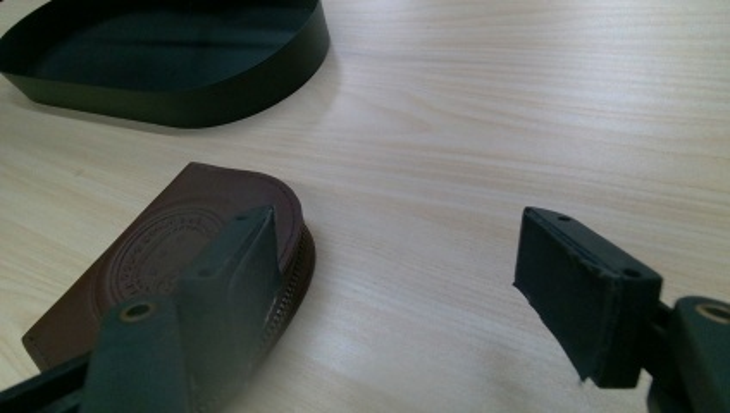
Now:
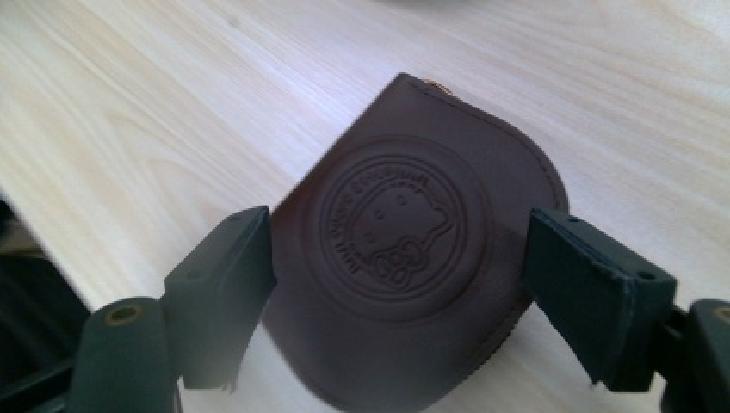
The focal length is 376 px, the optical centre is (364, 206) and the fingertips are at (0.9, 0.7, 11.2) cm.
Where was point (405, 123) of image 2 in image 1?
[189, 190]
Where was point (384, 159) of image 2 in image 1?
[169, 214]
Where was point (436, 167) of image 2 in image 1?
[207, 210]
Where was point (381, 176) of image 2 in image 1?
[166, 226]
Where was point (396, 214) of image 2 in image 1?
[176, 248]
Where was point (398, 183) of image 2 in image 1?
[179, 227]
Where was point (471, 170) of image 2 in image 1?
[233, 205]
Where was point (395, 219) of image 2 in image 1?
[175, 252]
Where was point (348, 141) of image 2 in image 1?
[144, 212]
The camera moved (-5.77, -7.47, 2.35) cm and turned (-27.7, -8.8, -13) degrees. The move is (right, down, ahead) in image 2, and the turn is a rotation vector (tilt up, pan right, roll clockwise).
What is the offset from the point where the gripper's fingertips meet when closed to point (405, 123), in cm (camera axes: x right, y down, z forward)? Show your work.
Match in image 1: (189, 190)
Lens distortion: small
Without the rotation = (189, 190) rotated by (27.7, 8.8, 13) degrees = (263, -44)
Parallax in y = -44 - 123 = -167 px
Pixels from centre = -44 - 206 = -250 px
Depth = (focal length * move down - pixels from centre * move ahead) / parallax = (376 * (-7.47) - (-250) * 2.35) / (-167) = (-2808.72 - (-587.5)) / (-167) = -2221.22 / (-167) = 13.3 cm
Right of the camera = (x - centre x) * depth / focal length = (405 - 364) * 13.3 / 376 = 1.5 cm
Down from the camera = (y - centre y) * depth / focal length = (123 - 206) * 13.3 / 376 = -2.9 cm
From the fingertips = (right, down, depth) - fingertips = (1.5, -2.9, 13.3) - (0.9, 0.7, 11.2) = (0.6, -3.6, 2.1) cm
Would the fingertips close on that exact spot? no
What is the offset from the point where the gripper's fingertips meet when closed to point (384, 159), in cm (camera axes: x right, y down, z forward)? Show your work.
Match in image 1: (169, 214)
Lens distortion: small
Without the rotation = (169, 214) rotated by (27.7, 8.8, 13) degrees = (241, -17)
Parallax in y = -17 - 159 = -176 px
Pixels from centre = -17 - 206 = -223 px
Depth = (focal length * move down - pixels from centre * move ahead) / parallax = (376 * (-7.47) - (-223) * 2.35) / (-176) = (-2808.72 - (-524.05)) / (-176) = -2284.67 / (-176) = 13.0 cm
Right of the camera = (x - centre x) * depth / focal length = (384 - 364) * 13.0 / 376 = 0.7 cm
Down from the camera = (y - centre y) * depth / focal length = (159 - 206) * 13.0 / 376 = -1.6 cm
From the fingertips = (right, down, depth) - fingertips = (0.7, -1.6, 13.0) - (0.9, 0.7, 11.2) = (-0.2, -2.3, 1.8) cm
Would the fingertips close on that exact spot? no
